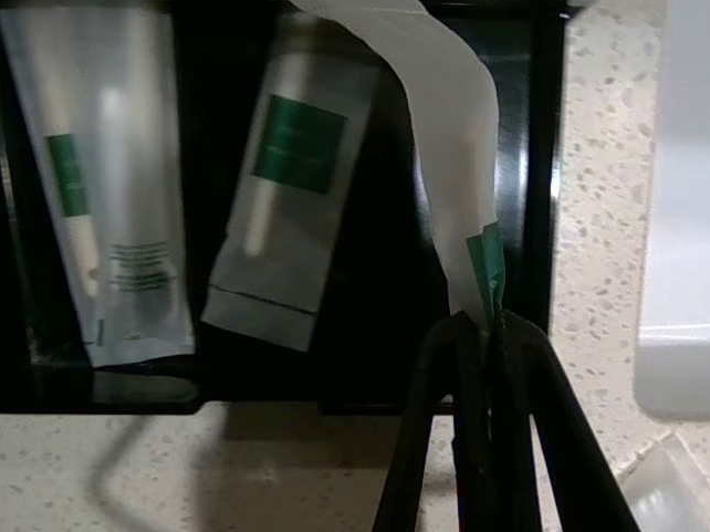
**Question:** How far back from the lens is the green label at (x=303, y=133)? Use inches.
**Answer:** 9.8

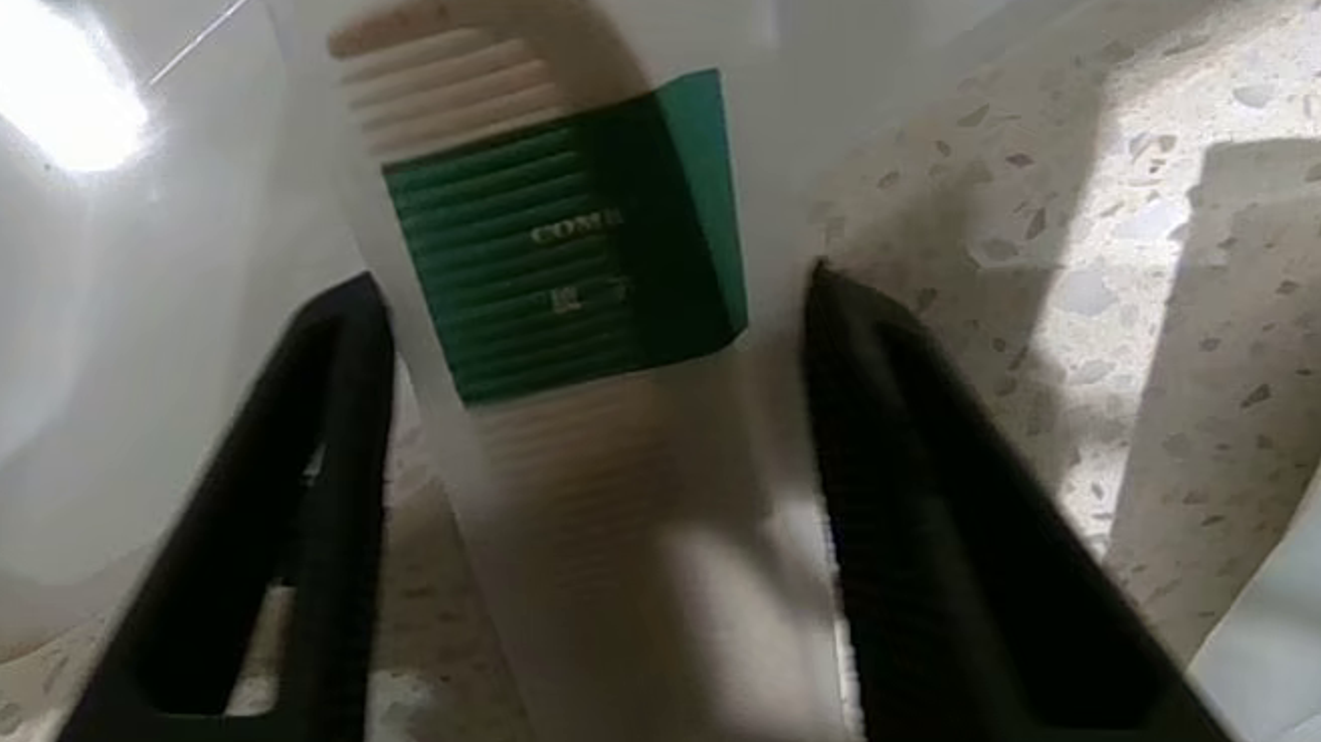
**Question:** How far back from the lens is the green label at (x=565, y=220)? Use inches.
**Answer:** 4.6

